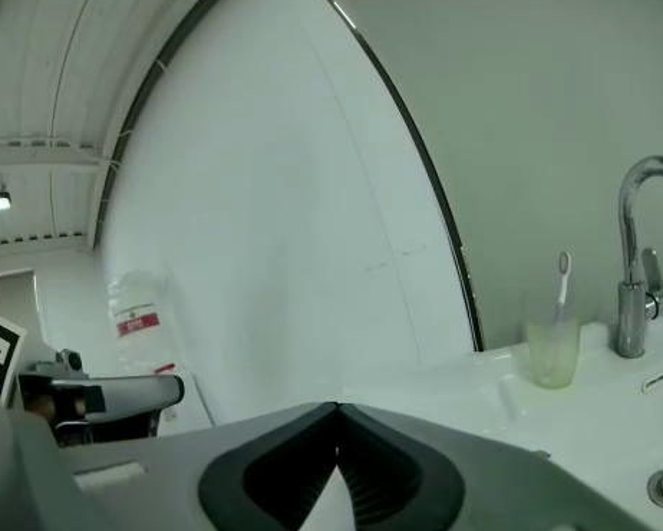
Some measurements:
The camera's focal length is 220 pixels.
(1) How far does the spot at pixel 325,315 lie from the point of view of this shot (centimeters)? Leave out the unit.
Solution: 44.3
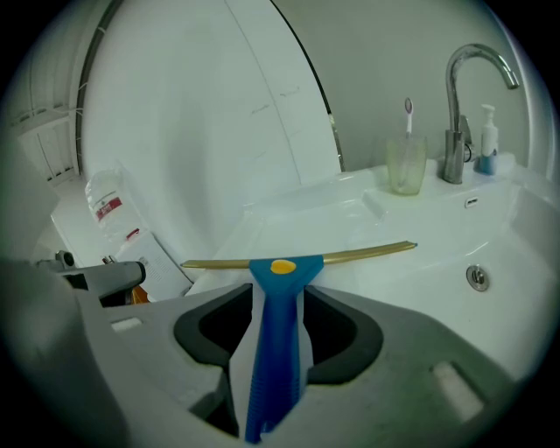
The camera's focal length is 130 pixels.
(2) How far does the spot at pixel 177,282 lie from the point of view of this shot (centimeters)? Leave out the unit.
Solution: 83.1
